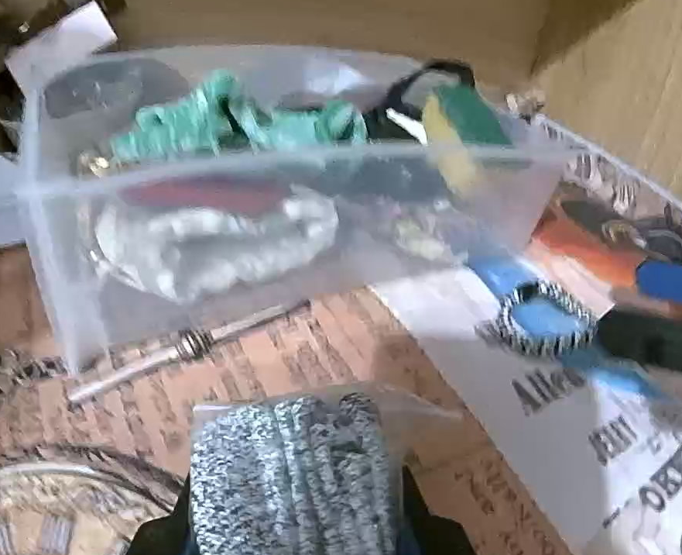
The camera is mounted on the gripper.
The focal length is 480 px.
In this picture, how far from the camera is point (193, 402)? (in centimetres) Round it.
15 cm.
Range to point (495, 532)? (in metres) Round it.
About 0.13 m from the camera.
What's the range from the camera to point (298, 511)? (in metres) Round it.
0.08 m, roughly.
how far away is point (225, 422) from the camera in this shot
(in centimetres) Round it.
About 10 cm.
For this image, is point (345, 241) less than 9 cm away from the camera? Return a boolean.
false
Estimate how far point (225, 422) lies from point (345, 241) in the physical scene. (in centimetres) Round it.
approx 11 cm
